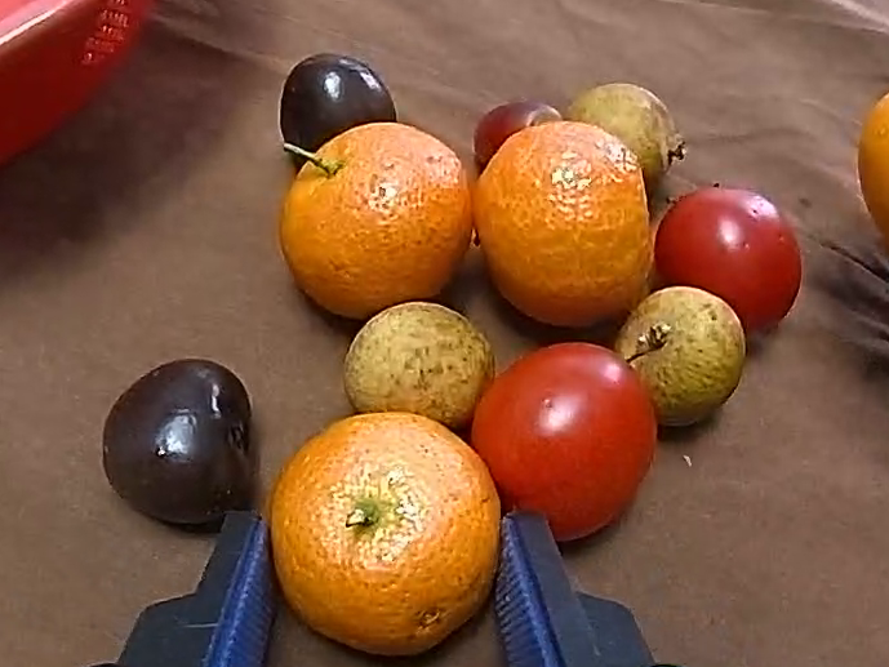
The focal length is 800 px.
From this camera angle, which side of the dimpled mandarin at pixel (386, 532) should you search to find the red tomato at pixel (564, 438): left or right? Right
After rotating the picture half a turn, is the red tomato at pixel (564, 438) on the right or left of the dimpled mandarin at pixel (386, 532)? Left
